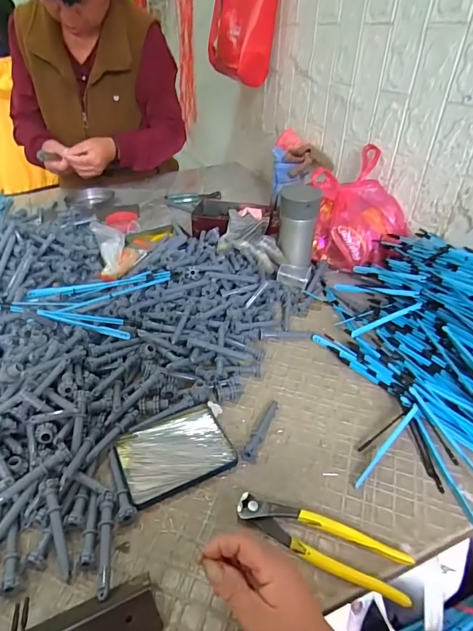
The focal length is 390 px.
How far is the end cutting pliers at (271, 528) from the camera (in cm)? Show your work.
Edges: (237, 516), (407, 594)
Actual size across the view ≈ 18.5 cm
Apparent size = √((407 - 237)² + (594 - 516)²) = 187 px
Distance from the camera = focal length × actual size / apparent size = 390 × 18.5 / 187 = 38.6 cm
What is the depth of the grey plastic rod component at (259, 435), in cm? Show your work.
Edges: (272, 400), (246, 461)
Actual size across the view ≈ 8.4 cm
Apparent size = √((272 - 246)² + (461 - 400)²) = 66 px
Distance from the camera = focal length × actual size / apparent size = 390 × 8.4 / 66 = 49.6 cm
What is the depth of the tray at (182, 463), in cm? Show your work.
Edges: (114, 471), (219, 423)
Actual size across the view ≈ 14.1 cm
Apparent size = √((219 - 114)² + (471 - 423)²) = 115 px
Distance from the camera = focal length × actual size / apparent size = 390 × 14.1 / 115 = 47.8 cm
